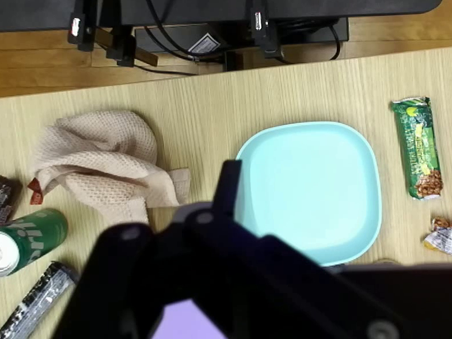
Input: If this picture were projected onto a translucent screen, which side would the green granola bar be on for someone watching from behind it: right or left?
Output: left
Input: If you cut the photo in half but wanted to keep the part of the turquoise plate at (308, 201), which half would you throw away, right or left?
Output: left
